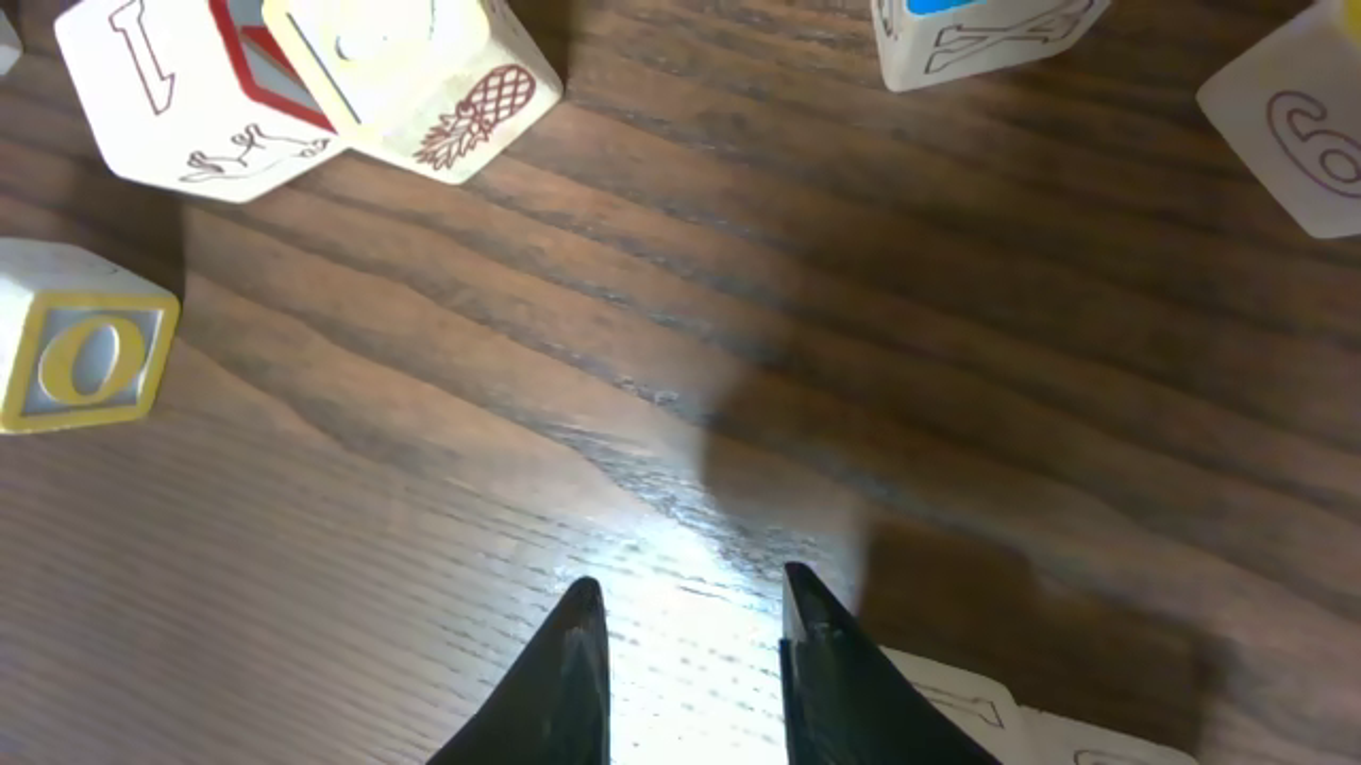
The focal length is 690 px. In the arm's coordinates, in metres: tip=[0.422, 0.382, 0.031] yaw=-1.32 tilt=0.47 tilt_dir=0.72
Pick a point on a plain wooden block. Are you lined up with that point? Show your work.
Plain wooden block: at (1279, 98)
Going straight down, the gripper lands at: (714, 563)
Gap right in the image ~ 0.080 m
Gap up in the image ~ 0.074 m
Image right, in the arm's axes = (cos(yaw), sin(yaw)) = (cos(-1.32), sin(-1.32)) = (0.248, -0.969)
Image up, in the arm's axes = (-sin(yaw), cos(yaw)) = (0.969, 0.248)
Move = gap right * image right + gap up * image up = 0.080 * (0.248, -0.969) + 0.074 * (0.969, 0.248) = (0.092, -0.059) m
New position = tip + move = (0.422, 0.382) + (0.092, -0.059) = (0.514, 0.323) m
Length of the move = sqrt(0.092**2 + (-0.059)**2) = 0.109 m
Lined up (within 0.02 m)? 0.109 >= 0.02, so no
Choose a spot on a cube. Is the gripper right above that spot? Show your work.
Cube: at (209, 126)
Going straight down, the gripper lands at: (714, 563)
Gap right in the image ~ -0.080 m
Gap up in the image ~ 0.076 m
Image right, in the arm's axes = (cos(yaw), sin(yaw)) = (cos(-1.32), sin(-1.32)) = (0.248, -0.969)
Image up, in the arm's axes = (-sin(yaw), cos(yaw)) = (0.969, 0.248)
Move = gap right * image right + gap up * image up = -0.080 * (0.248, -0.969) + 0.076 * (0.969, 0.248) = (0.054, 0.096) m
New position = tip + move = (0.422, 0.382) + (0.054, 0.096) = (0.476, 0.478) m
Length of the move = sqrt(0.054**2 + 0.096**2) = 0.110 m
Lined up (within 0.02 m)? 0.110 >= 0.02, so no
